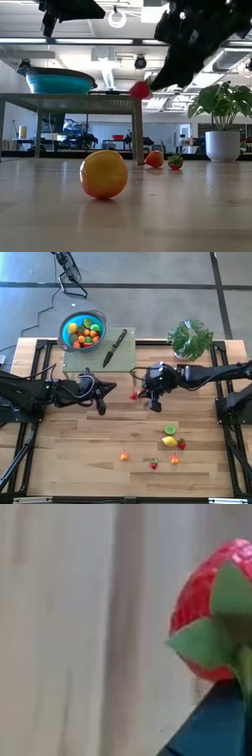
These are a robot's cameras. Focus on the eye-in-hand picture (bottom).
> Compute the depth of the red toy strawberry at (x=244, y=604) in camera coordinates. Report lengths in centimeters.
10.2 cm or so.
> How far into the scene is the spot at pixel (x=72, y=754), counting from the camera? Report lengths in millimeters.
About 254 mm from the camera.
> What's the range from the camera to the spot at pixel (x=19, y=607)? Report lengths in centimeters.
Depth: 29.2 cm.
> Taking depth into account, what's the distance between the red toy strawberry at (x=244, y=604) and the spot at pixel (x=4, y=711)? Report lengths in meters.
Looks like 0.191 m.
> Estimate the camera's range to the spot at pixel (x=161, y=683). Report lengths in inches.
The camera is 10.1 in from the spot at pixel (x=161, y=683).
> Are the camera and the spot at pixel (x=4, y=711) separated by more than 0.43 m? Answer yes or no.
no
